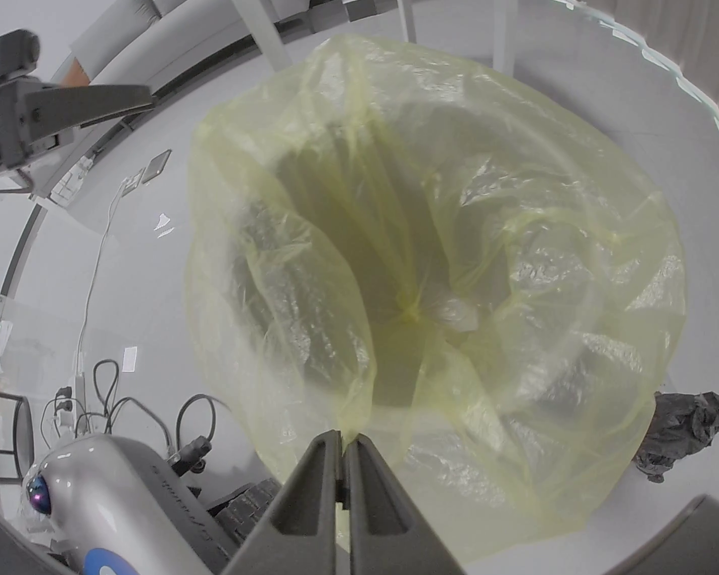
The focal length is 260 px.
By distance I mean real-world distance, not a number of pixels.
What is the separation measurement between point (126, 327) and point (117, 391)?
0.531 feet

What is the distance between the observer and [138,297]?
0.530m

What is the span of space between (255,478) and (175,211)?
0.678 meters

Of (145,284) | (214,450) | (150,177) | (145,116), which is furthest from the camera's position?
(145,116)

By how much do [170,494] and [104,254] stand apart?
943mm

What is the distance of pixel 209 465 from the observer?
34.0 centimetres

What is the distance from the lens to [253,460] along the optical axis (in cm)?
33.0

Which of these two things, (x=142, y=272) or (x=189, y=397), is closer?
(x=189, y=397)

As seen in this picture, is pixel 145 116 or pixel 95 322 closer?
pixel 95 322

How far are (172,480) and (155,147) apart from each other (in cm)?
129.0

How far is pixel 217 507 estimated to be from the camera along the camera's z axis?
204mm

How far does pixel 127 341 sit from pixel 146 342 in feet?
0.306

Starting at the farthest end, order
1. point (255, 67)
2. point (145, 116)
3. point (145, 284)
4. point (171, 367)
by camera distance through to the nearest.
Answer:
point (145, 116) → point (255, 67) → point (145, 284) → point (171, 367)

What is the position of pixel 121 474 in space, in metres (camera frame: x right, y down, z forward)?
(-0.207, 0.162, 0.141)

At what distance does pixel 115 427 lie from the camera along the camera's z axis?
416 millimetres

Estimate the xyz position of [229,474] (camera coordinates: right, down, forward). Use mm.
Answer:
(-202, 296, 327)

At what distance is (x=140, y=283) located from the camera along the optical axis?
0.546m

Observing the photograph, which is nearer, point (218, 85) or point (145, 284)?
point (145, 284)

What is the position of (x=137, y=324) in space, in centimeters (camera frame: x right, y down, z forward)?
(-52.8, 8.3, 49.7)

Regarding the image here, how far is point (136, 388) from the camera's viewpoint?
1.421 ft

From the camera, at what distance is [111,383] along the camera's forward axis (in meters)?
0.463

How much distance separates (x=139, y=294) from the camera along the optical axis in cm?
53.2

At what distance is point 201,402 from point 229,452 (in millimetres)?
104
